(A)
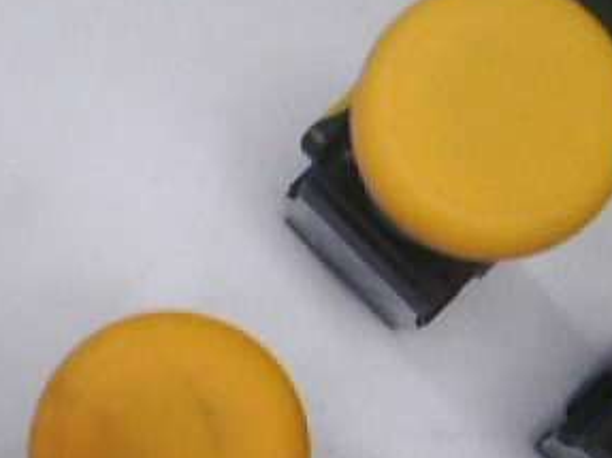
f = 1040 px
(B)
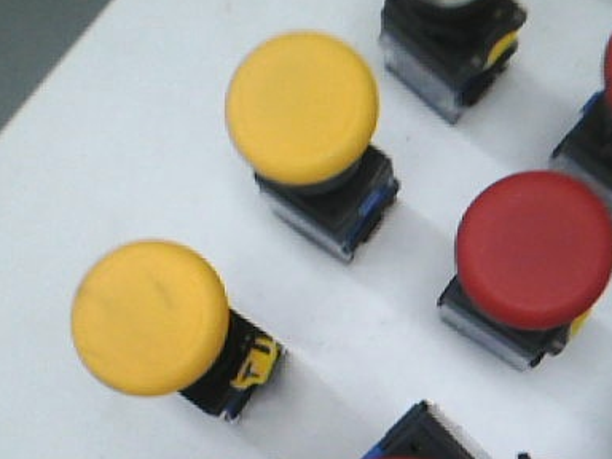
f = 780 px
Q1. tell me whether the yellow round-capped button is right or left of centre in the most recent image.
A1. left

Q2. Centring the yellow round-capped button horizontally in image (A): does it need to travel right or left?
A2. left

